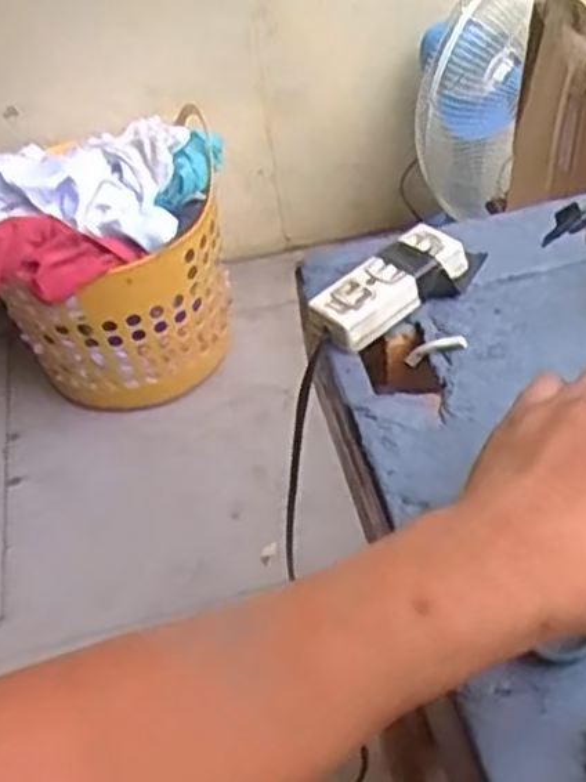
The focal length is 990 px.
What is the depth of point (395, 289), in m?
0.649
